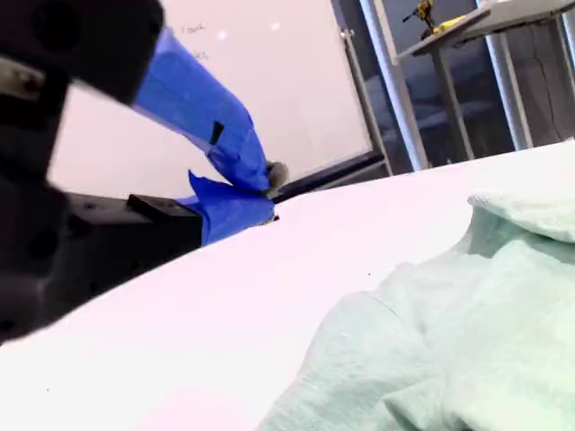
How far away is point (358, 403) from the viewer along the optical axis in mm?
125

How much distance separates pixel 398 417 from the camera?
115 millimetres

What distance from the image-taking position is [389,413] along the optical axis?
11.6 centimetres

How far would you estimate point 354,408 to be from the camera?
125 mm
